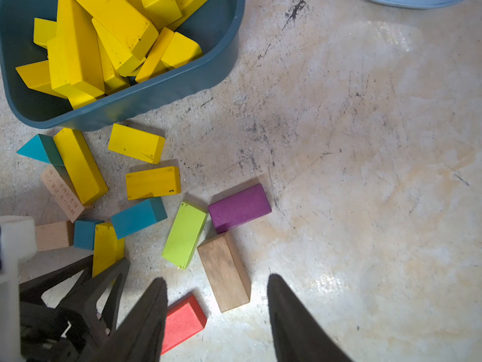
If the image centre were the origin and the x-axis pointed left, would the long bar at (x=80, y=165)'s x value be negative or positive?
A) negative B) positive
B
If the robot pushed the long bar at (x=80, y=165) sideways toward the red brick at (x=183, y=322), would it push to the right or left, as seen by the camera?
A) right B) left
A
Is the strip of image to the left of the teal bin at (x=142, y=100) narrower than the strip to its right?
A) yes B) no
A
